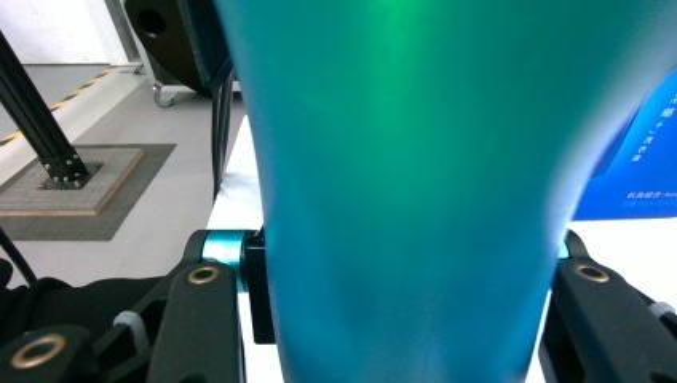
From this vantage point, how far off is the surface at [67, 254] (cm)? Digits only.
111.3
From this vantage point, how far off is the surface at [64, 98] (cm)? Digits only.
202.9
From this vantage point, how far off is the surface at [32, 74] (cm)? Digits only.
235.7
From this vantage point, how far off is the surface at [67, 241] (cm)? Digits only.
115.6
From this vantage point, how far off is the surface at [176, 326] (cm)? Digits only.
5.6
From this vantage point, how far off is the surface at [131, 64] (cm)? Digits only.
235.1
